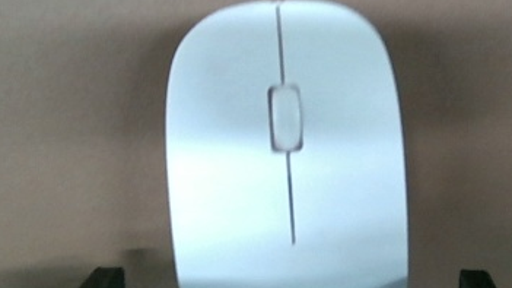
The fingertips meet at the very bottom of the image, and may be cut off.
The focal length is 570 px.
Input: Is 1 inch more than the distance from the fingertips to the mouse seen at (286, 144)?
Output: no
